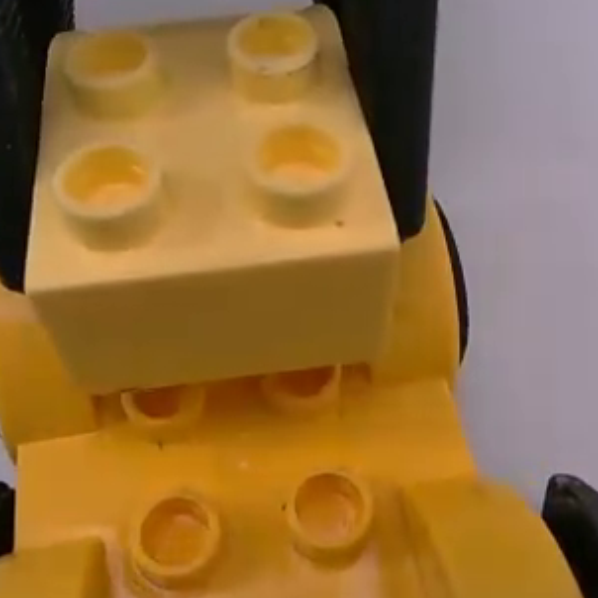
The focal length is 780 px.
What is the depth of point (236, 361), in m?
0.078
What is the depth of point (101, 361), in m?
0.076
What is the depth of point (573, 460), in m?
0.107
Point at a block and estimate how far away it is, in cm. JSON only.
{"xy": [210, 187], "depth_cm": 7.3}
